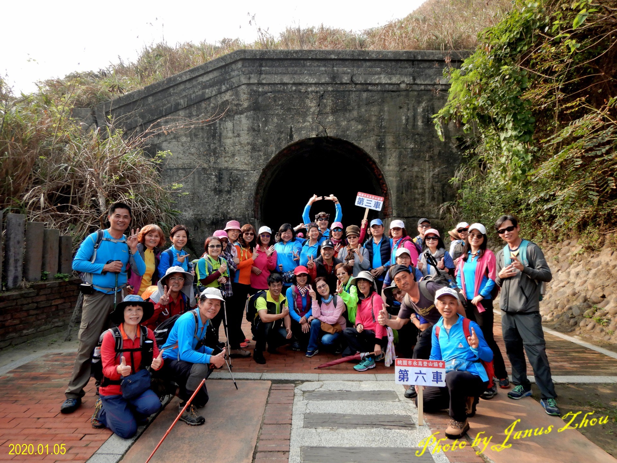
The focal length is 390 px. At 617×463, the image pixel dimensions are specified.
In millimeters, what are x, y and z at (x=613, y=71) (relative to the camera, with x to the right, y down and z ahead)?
(5212, -2722, 6605)

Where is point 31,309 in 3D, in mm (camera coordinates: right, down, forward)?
(-4413, 1239, 6156)

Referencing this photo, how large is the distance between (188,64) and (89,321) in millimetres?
11504

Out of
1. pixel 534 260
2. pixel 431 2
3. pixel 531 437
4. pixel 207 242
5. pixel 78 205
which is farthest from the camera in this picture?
pixel 431 2

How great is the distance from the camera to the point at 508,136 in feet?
22.2

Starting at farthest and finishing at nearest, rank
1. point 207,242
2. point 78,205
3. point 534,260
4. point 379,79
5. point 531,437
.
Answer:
point 379,79 → point 78,205 → point 207,242 → point 534,260 → point 531,437

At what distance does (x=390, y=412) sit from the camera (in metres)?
3.81

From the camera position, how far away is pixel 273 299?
18.1ft

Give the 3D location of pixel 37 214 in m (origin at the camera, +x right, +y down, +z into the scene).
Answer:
(-5.09, -0.31, 7.27)

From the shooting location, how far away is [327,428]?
351 cm

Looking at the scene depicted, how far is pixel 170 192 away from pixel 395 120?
6185 millimetres

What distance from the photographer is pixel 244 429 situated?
351 centimetres

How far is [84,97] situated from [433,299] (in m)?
11.0

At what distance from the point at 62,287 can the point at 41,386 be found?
270 cm

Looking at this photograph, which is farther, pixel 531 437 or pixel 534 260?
pixel 534 260

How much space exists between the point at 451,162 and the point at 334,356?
23.4 feet

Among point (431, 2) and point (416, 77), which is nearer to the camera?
point (416, 77)

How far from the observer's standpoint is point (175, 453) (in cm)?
315

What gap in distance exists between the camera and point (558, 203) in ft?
23.5

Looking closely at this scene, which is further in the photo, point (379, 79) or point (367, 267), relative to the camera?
point (379, 79)

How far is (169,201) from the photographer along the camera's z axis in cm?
948

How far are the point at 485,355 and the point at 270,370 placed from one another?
2644 millimetres

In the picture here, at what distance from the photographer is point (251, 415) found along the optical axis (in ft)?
12.3
